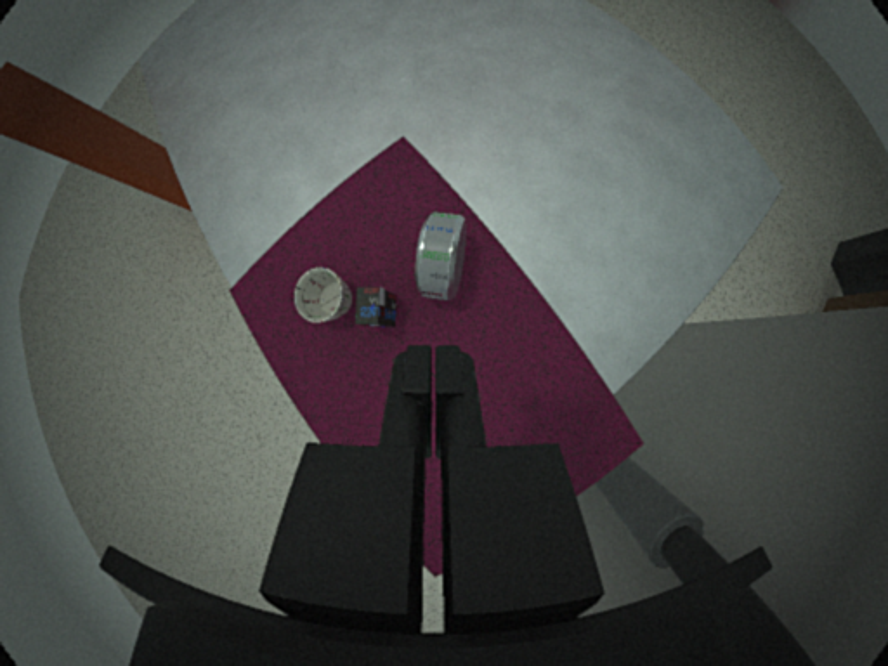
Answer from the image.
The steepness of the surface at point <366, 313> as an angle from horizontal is 0°.
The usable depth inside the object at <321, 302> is 0.045 m.
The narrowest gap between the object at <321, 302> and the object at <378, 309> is 0.022 m.
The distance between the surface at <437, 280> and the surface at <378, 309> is 0.064 m.
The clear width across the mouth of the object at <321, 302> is 0.055 m.
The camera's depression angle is 83°.
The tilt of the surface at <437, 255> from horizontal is 13°.
